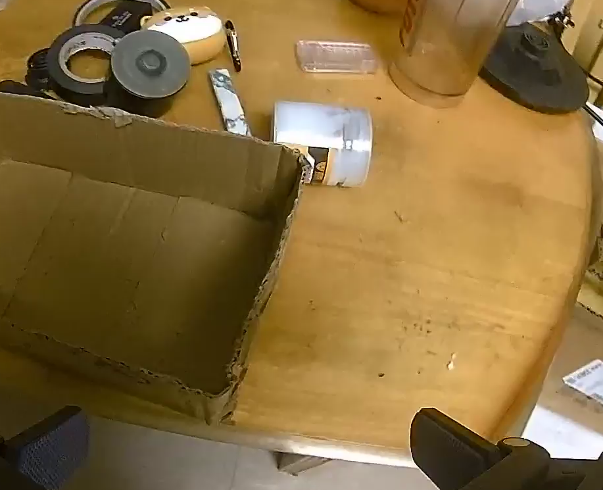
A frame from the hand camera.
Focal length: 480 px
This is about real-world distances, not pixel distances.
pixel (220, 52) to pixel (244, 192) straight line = 0.169 metres.
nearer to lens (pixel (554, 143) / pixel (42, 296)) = Pixel (42, 296).
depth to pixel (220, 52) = 0.400 metres.
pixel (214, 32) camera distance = 0.362 metres.
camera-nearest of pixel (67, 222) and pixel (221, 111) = Pixel (67, 222).
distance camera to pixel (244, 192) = 0.302 metres.
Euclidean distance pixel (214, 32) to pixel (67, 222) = 0.187 metres.
